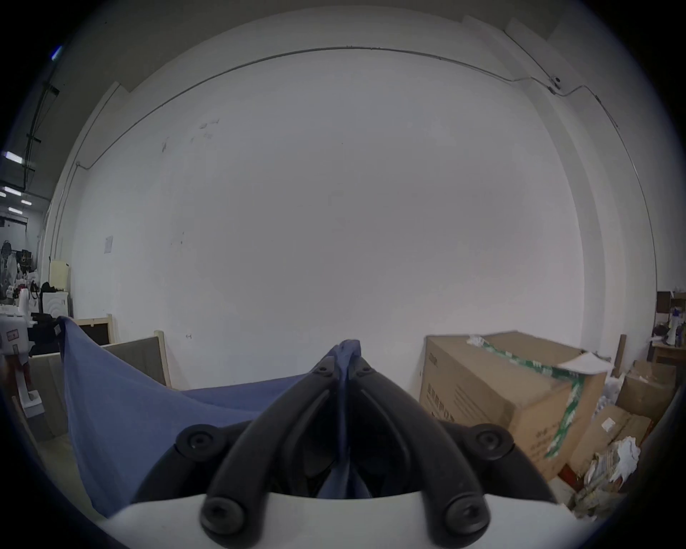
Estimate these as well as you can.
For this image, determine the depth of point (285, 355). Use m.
0.873 metres.
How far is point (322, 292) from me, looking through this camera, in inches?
34.7 inches.
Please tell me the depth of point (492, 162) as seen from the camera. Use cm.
84.4 centimetres.
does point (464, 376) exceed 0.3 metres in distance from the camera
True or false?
True.
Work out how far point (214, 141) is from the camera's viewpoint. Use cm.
99.8 centimetres.
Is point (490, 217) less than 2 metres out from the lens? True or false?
True.
